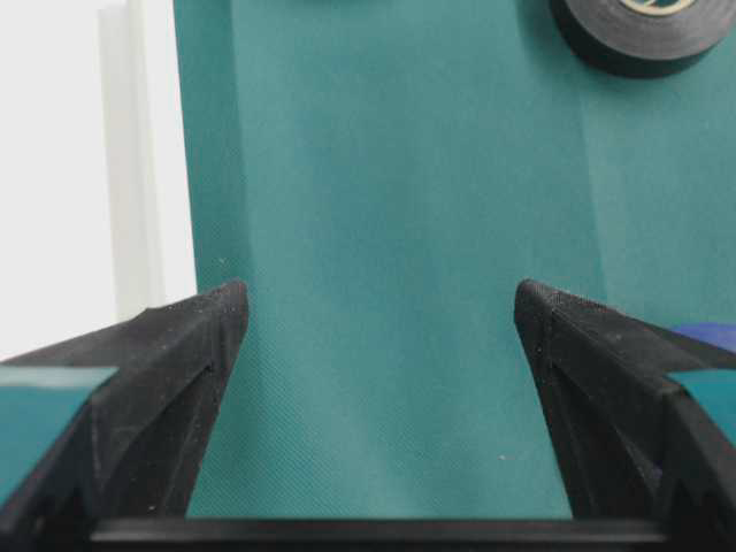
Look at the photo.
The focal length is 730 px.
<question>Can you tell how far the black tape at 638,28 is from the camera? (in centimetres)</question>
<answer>26.0cm.</answer>
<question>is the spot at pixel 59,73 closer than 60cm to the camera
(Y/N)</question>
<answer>Y.</answer>
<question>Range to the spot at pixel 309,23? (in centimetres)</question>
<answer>28.6cm.</answer>
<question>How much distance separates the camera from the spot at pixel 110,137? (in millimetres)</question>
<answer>282mm.</answer>
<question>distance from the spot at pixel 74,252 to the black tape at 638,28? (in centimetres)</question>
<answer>22.3cm.</answer>
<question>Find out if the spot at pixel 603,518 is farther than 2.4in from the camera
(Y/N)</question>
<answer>Y.</answer>
